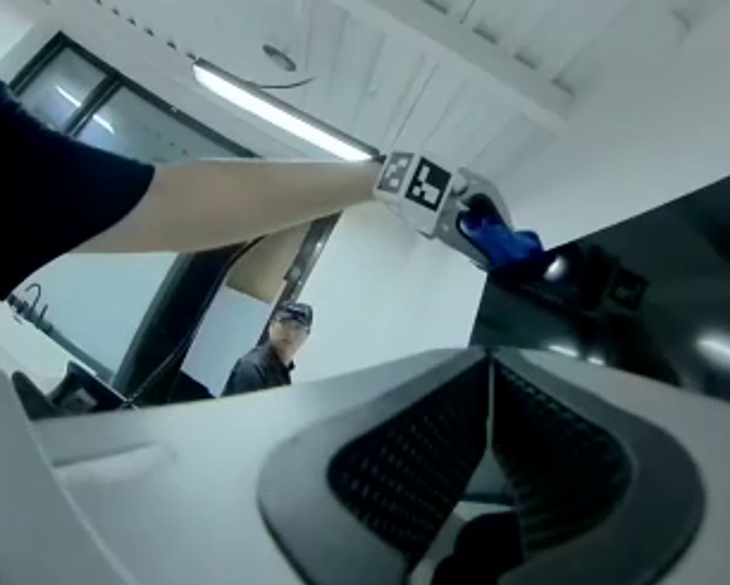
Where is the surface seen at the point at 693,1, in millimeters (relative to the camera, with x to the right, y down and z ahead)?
(1110, -988, 629)

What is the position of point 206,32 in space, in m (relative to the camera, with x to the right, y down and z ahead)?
(-1.283, -1.719, 2.231)

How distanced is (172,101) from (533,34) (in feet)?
10.43

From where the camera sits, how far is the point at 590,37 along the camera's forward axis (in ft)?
3.37

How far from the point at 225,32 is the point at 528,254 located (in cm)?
266.6

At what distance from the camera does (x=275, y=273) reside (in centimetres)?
331.1

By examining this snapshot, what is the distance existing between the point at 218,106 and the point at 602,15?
9.530 feet

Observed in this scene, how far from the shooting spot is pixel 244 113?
2.77 metres

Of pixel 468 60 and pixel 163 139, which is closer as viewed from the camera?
pixel 468 60

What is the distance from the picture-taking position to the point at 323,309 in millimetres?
2841

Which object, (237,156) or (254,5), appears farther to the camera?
(237,156)

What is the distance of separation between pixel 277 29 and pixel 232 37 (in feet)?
1.59

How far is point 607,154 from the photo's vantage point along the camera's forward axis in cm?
108.0

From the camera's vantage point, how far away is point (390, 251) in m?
2.95

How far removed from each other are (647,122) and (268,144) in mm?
2858

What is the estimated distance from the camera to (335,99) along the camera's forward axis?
231.3cm

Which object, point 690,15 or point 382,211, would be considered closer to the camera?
point 690,15

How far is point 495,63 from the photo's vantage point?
1.30 m

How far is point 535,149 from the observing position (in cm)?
177.1

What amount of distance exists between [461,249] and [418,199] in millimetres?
119

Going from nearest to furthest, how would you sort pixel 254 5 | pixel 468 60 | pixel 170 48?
pixel 468 60
pixel 254 5
pixel 170 48

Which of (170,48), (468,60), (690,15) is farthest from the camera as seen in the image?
(170,48)

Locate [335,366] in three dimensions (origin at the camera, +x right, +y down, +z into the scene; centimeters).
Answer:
(-22.0, 53.1, 279.9)
